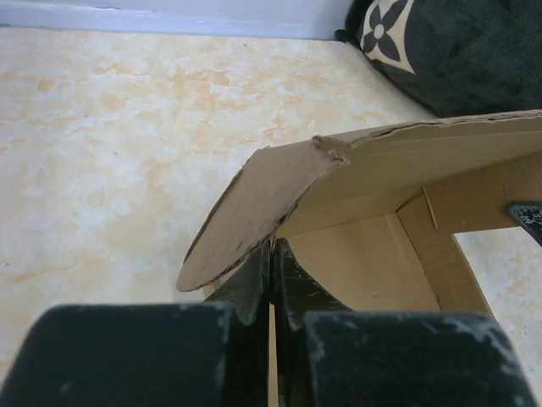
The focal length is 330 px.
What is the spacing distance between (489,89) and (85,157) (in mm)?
480

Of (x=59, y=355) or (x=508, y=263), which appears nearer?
(x=59, y=355)

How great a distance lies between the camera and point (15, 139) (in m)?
0.338

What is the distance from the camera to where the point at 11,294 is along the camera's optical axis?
0.921 feet

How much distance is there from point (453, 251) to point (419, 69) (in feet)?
0.815

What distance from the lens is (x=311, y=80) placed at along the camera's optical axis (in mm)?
486

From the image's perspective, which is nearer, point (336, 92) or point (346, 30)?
point (336, 92)

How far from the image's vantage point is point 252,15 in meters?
0.498

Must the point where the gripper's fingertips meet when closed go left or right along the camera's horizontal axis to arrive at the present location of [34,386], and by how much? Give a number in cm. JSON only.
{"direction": "left", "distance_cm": 2.3}

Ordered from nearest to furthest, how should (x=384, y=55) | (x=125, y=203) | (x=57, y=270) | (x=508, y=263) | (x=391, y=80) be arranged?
(x=57, y=270) → (x=125, y=203) → (x=508, y=263) → (x=384, y=55) → (x=391, y=80)

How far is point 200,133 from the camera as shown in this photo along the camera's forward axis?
1.306 feet

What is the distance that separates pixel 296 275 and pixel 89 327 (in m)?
0.073

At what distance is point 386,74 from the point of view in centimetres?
51.5

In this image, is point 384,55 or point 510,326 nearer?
point 510,326

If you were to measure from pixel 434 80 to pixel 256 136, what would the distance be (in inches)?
9.95

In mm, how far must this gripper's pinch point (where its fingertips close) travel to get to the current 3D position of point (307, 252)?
224

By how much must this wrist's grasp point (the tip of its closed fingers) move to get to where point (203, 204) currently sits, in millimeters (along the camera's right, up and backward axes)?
(-79, 18, -212)

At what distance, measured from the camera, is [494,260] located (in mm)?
433

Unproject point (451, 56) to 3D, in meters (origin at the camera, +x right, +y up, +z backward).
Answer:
(0.219, 0.183, -0.406)

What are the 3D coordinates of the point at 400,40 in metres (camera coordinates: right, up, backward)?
(0.169, 0.220, -0.441)

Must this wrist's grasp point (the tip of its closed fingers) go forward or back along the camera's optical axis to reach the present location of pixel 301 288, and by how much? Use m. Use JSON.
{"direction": "back", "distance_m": 0.060}

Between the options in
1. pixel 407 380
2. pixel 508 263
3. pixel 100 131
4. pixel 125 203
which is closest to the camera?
pixel 407 380

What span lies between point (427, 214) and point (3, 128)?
1.515ft

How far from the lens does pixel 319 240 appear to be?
377mm

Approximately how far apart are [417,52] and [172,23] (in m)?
0.338

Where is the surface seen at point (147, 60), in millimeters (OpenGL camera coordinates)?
(-165, 185, -424)

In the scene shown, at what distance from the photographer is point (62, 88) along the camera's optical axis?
1.233 feet
